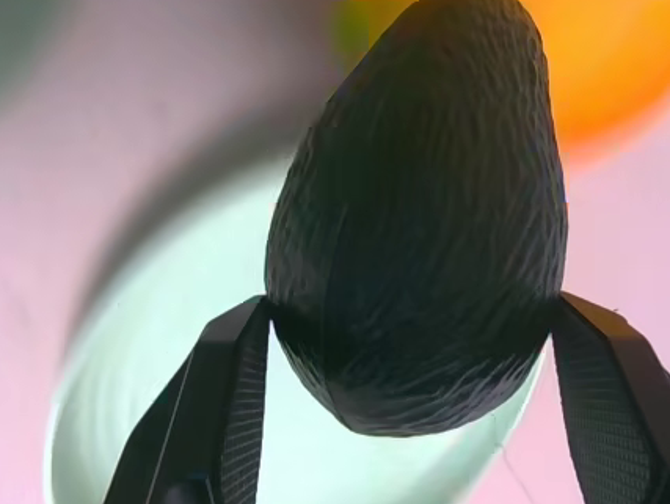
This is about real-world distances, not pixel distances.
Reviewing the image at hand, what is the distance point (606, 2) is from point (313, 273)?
0.159 m

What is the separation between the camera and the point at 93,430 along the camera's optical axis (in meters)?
0.201

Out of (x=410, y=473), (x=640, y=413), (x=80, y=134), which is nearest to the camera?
(x=640, y=413)

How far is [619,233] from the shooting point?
258 millimetres

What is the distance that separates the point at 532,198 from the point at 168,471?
70 mm

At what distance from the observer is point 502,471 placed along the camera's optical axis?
11.67 inches

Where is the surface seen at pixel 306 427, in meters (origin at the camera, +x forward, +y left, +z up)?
(0.232, 0.011, -0.067)

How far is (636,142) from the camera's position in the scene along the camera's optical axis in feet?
0.787

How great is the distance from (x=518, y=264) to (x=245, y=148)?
10.1 centimetres

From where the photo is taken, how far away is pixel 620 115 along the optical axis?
0.724 feet

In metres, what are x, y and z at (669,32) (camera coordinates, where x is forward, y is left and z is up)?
(0.217, -0.119, 0.078)

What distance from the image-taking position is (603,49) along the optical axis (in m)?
0.210

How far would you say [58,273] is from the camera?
0.175 meters

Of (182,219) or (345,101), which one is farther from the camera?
(182,219)

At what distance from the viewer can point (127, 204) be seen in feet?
0.569

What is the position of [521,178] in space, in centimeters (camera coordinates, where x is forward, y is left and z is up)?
(10.1, -3.1, 1.2)

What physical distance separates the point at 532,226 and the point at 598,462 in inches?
1.56

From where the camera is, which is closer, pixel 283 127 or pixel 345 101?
pixel 345 101

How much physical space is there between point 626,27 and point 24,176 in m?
0.195

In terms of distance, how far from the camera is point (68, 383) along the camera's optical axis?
0.625 feet

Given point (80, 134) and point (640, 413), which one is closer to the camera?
point (640, 413)

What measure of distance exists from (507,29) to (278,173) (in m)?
0.092

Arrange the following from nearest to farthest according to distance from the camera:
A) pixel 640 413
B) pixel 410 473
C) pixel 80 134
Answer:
1. pixel 640 413
2. pixel 80 134
3. pixel 410 473
